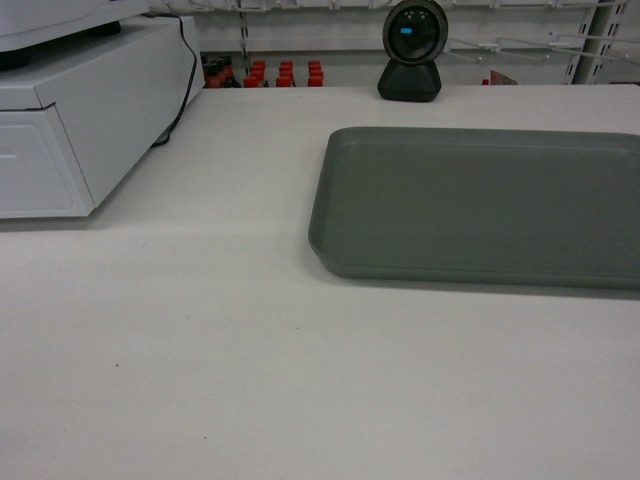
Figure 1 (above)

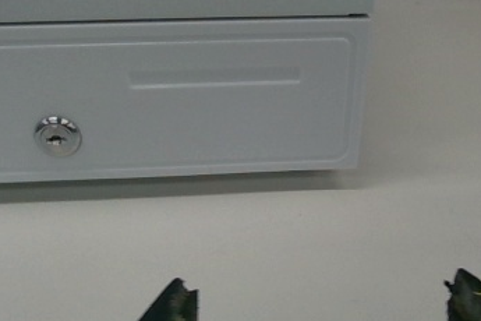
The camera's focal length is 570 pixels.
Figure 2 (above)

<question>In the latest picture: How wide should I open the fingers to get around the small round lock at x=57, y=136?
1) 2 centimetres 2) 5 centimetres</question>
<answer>1)</answer>
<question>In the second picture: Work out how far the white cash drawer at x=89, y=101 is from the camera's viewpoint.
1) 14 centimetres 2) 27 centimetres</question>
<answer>2)</answer>
